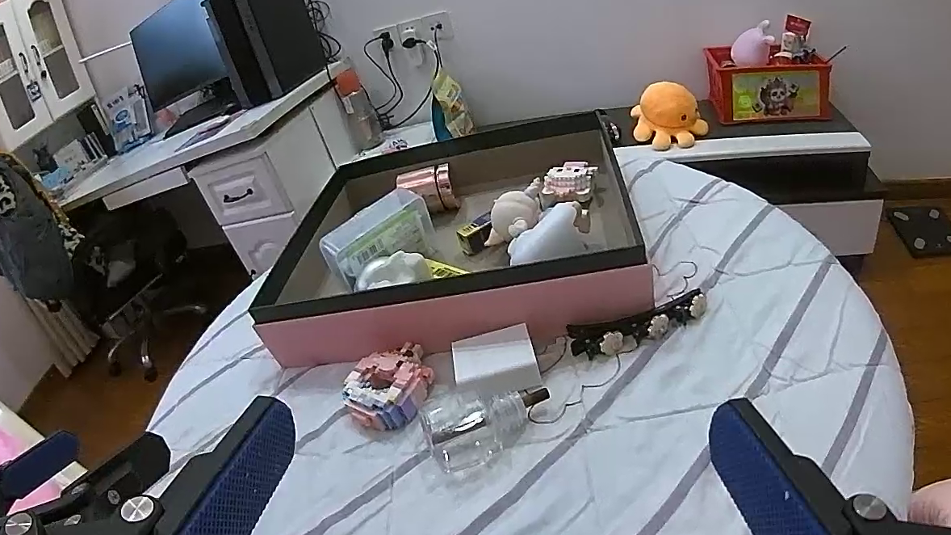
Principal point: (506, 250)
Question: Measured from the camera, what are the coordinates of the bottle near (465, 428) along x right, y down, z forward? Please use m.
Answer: (-0.019, 0.094, 0.270)

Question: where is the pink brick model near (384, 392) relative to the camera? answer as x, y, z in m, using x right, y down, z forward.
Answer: (-0.069, 0.079, 0.292)

